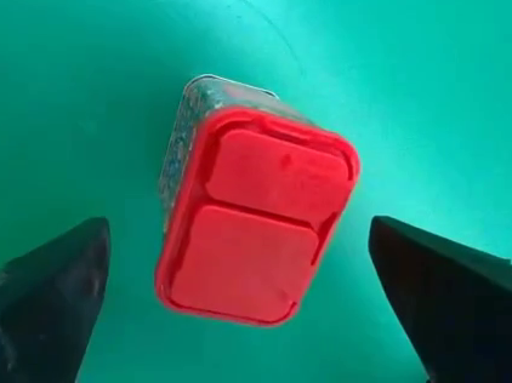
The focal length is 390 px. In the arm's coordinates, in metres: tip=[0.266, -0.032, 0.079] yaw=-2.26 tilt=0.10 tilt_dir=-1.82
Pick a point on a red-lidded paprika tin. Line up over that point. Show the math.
Red-lidded paprika tin: at (254, 216)
Going straight down, the gripper lands at: (243, 225)
Gap right in the image ≈ 0.003 m
Gap up in the image ≈ 0.003 m
Image right, in the arm's axes = (cos(yaw), sin(yaw)) = (cos(-2.26), sin(-2.26)) = (-0.636, -0.772)
Image up, in the arm's axes = (-sin(yaw), cos(yaw)) = (0.772, -0.636)
Move = gap right × image right + gap up × image up = 0.003 × (-0.636, -0.772) + 0.003 × (0.772, -0.636) = (0.000, -0.004) m
New position = tip + move = (0.266, -0.032) + (0.000, -0.004) = (0.266, -0.036) m
Length of the move = √(0.000² + (-0.004)²) = 0.004 m
Lined up before the move (within 0.02 m)? 0.004 < 0.02, so yes
